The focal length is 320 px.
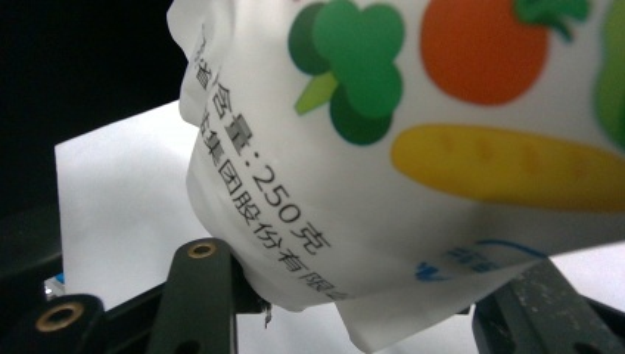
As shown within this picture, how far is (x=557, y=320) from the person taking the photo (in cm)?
5.5

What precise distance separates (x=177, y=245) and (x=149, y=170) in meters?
0.093

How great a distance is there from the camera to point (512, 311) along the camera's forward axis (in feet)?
0.197

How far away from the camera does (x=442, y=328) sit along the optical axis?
0.431 ft

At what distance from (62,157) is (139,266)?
0.614 feet

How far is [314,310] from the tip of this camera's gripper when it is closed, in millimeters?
64

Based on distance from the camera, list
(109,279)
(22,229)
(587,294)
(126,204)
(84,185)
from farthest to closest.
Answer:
(22,229), (84,185), (126,204), (109,279), (587,294)

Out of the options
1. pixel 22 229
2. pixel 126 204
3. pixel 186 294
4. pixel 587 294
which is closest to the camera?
pixel 186 294

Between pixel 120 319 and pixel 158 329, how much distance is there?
0.63 inches

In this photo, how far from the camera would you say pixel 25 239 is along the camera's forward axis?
0.272m

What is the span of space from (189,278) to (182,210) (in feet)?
0.511

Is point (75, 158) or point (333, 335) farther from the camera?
point (75, 158)

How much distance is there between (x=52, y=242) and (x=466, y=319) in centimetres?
31.0

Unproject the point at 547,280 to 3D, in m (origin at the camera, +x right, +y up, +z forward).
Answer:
(0.047, -0.021, 0.063)

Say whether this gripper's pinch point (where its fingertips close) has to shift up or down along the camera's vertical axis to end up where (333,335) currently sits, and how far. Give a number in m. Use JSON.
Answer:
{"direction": "down", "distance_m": 0.061}

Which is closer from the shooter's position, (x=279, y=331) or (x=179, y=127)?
(x=279, y=331)

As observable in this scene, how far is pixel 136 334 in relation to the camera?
67 millimetres

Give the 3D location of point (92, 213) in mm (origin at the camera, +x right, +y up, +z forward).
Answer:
(-154, -26, 223)

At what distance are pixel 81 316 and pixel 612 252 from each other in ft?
0.653

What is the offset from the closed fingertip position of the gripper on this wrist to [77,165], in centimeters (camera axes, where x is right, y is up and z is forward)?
(-21.2, 1.6, 16.3)

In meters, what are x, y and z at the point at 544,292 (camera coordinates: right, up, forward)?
(0.044, -0.022, 0.060)

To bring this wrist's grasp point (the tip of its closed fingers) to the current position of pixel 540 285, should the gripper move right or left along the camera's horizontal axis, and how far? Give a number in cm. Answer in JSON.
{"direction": "right", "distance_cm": 3.6}

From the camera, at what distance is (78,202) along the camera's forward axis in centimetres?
23.5

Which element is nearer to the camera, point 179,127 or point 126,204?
point 126,204

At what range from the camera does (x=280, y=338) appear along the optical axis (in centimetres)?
13.8

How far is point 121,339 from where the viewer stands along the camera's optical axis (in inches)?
2.57

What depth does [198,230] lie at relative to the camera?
19.4cm
